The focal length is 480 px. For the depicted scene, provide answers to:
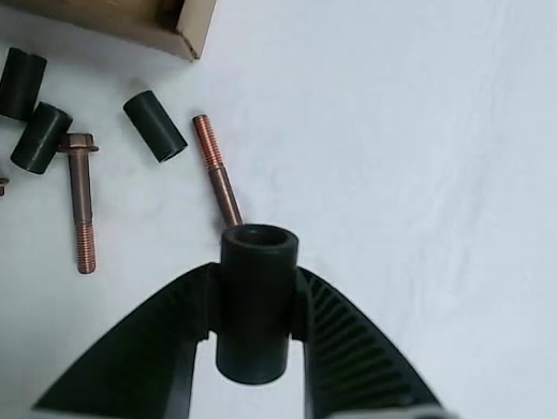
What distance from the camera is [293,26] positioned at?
252 millimetres

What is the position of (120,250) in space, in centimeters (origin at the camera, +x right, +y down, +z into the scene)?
(-8.6, 2.3, 26.3)

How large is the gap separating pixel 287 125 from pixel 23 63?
13.5 centimetres

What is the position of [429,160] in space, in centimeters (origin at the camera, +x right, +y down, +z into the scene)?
(8.1, -2.6, 26.2)

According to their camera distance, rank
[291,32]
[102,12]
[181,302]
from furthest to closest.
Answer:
[291,32]
[102,12]
[181,302]

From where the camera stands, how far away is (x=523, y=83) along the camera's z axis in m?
0.258

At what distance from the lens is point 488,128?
26.1cm

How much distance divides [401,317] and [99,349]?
20.5 centimetres

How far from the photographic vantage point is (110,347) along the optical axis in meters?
0.100

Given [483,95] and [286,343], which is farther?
[483,95]

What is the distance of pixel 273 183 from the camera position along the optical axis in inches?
10.29

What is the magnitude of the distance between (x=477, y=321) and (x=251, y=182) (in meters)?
0.148

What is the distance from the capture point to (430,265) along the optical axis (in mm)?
268

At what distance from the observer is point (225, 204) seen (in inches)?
9.96

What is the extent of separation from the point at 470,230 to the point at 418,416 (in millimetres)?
204

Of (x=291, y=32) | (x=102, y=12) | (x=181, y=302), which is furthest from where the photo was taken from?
(x=291, y=32)

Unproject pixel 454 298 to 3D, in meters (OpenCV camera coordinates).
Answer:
(0.098, 0.049, 0.271)

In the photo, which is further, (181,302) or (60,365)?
(60,365)

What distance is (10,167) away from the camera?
0.842 feet

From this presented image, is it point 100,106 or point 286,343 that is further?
point 100,106

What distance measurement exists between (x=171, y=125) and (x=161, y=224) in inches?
2.13

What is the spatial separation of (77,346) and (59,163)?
3.98 inches

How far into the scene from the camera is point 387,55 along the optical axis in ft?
0.837
